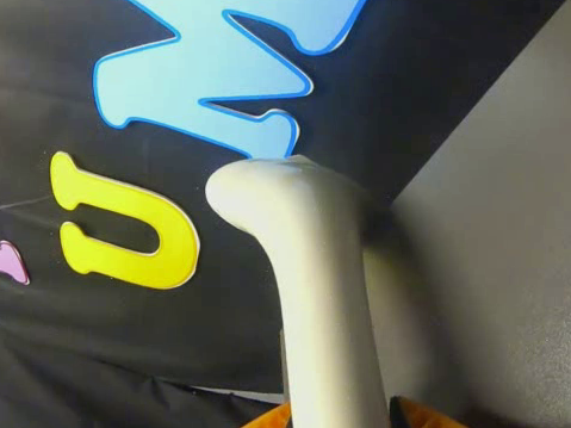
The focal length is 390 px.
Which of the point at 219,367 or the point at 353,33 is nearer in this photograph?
the point at 353,33

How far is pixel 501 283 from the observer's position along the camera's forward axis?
5.70 inches

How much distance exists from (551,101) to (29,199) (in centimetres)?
78.1

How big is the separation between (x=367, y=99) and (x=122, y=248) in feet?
1.686

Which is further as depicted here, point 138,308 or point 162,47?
point 138,308

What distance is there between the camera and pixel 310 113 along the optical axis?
448 mm

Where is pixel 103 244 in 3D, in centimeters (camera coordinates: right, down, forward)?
(-34.5, 6.1, 67.8)

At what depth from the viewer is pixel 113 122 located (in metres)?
0.497

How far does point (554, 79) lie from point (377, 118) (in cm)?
30.6

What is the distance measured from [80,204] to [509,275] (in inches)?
25.91

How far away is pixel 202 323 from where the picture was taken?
2.571 feet

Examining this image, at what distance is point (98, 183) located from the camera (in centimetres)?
57.8

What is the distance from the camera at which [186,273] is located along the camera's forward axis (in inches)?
26.98

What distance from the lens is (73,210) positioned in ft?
2.068

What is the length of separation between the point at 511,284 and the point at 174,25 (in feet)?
1.419

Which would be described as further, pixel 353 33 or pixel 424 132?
pixel 424 132

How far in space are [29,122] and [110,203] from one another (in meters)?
0.214

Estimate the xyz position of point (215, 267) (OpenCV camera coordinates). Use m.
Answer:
(-0.125, 0.105, 0.671)

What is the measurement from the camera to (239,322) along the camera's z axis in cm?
76.7

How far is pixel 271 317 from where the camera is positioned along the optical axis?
74.6 centimetres

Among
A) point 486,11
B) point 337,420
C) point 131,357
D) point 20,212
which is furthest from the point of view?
point 131,357

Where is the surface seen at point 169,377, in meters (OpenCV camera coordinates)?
(-0.307, 0.461, 0.879)

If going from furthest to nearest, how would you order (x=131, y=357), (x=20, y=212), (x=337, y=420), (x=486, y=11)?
(x=131, y=357)
(x=20, y=212)
(x=486, y=11)
(x=337, y=420)
